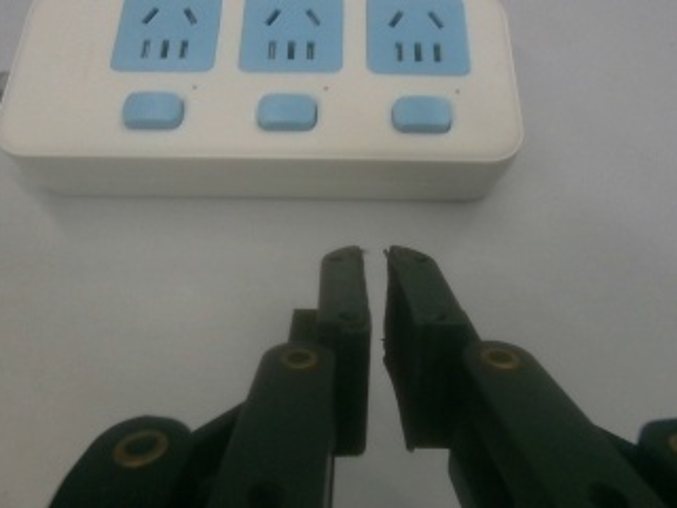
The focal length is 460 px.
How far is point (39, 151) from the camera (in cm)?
14.0
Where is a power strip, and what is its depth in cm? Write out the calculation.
Location: (187, 98)
Edge pixels: (5, 99), (517, 99)
Size in the image = 517 - 5 = 512 px
Real size ≈ 16.4 cm
Depth = focal length · real size / size in the image = 460 · 16.4 / 512 = 14.7 cm
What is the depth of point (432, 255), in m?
0.16
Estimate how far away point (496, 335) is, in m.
0.15
